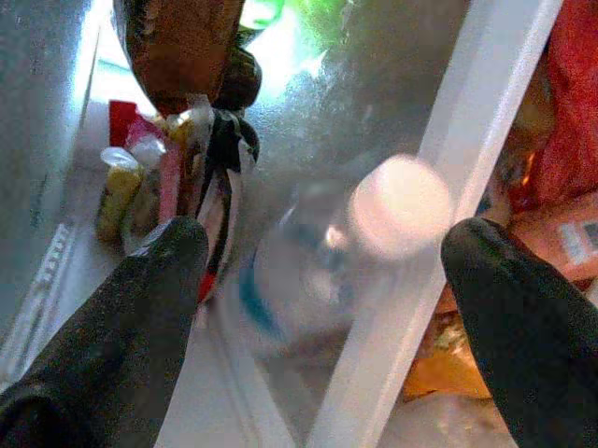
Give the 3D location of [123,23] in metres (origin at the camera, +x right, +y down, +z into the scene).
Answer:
(-0.139, -0.155, 0.294)

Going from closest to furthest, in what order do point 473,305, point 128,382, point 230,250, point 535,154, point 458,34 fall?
point 128,382, point 473,305, point 458,34, point 535,154, point 230,250

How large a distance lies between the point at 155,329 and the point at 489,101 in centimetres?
13.2

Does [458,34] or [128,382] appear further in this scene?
[458,34]

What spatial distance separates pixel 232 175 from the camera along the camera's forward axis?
1.159ft

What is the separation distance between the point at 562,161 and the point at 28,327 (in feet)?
1.346

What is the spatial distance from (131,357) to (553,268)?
8.0cm

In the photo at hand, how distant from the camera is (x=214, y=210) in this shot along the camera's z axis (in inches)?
14.10

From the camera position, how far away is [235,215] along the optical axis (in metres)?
0.363

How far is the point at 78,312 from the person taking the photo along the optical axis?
6.5cm

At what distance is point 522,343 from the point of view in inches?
2.80

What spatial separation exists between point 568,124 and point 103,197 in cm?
43.2

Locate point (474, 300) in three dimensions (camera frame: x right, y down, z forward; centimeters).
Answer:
(3.9, 1.8, 8.7)

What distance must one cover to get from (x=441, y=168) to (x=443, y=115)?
23mm

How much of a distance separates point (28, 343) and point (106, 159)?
15.3cm

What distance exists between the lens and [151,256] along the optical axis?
0.250 ft

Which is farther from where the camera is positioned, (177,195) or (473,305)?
(177,195)

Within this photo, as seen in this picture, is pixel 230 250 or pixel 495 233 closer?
pixel 495 233

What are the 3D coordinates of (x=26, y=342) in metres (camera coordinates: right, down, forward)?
(-0.194, 0.084, 0.266)

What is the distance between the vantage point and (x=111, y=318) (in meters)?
0.063

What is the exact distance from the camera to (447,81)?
0.155 m

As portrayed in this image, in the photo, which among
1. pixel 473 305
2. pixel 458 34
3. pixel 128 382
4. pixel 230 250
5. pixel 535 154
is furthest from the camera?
pixel 230 250

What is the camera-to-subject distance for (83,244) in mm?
452
